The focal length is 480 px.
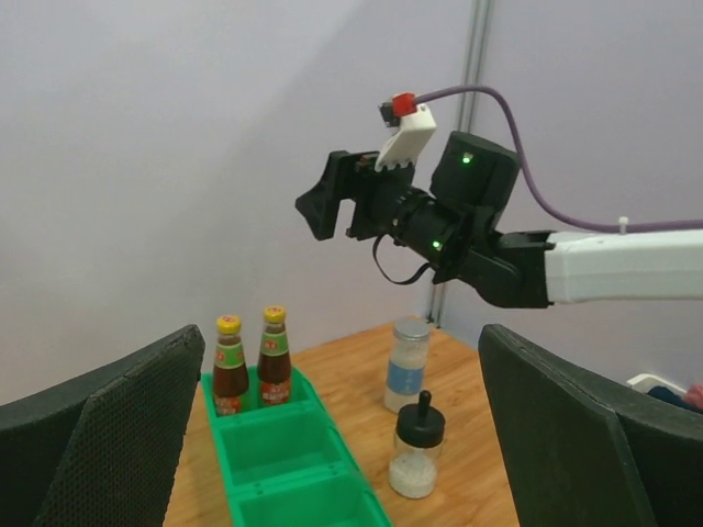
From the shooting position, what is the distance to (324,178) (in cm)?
49.9

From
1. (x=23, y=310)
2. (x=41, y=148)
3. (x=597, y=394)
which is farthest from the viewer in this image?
(x=23, y=310)

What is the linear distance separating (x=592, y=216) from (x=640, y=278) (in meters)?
0.52

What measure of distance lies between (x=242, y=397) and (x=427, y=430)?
0.26m

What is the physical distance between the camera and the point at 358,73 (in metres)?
0.82

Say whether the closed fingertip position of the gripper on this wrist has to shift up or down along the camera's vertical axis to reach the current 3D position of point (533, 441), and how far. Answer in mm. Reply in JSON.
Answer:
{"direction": "down", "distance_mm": 21}

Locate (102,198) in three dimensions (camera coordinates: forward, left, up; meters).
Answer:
(0.631, 0.335, 0.088)

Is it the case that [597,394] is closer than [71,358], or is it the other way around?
[597,394]

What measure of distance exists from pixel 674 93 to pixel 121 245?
2.788ft

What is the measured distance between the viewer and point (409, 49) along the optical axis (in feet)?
2.86

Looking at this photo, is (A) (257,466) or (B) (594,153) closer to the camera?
(A) (257,466)

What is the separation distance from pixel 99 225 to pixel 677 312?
2.910 ft

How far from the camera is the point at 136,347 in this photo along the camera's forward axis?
0.73 metres

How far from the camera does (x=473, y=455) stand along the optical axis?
2.323 feet

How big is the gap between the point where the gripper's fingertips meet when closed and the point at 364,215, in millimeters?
371

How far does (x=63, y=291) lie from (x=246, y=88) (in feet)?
1.28

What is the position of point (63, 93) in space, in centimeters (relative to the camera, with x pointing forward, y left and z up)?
(56.7, 35.0, 20.6)

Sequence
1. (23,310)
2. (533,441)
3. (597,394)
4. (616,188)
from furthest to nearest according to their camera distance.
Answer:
(616,188) → (23,310) → (533,441) → (597,394)

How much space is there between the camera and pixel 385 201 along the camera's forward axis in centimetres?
49.3

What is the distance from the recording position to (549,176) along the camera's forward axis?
0.89 metres

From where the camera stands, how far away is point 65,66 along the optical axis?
56.0 centimetres

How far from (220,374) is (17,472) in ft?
2.02

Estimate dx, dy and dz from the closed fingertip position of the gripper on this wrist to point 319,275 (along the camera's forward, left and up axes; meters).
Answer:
(0.764, 0.060, -0.002)

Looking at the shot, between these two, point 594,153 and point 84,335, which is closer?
point 84,335

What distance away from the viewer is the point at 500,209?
43.2 cm

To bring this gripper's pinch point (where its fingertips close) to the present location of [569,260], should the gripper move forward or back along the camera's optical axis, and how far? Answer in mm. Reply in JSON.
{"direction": "forward", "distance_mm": 245}

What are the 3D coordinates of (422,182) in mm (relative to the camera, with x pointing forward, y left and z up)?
(1004, -148, 170)
